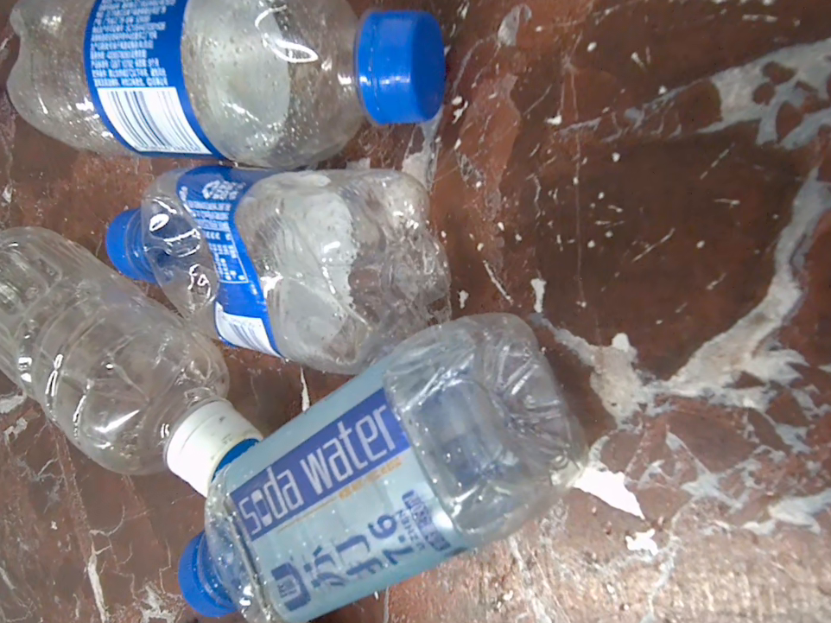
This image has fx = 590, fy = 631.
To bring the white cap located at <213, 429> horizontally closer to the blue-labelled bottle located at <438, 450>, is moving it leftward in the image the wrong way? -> yes
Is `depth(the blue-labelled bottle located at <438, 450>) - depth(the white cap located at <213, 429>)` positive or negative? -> negative
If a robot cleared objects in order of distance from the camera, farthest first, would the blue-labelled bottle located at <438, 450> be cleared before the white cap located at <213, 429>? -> no
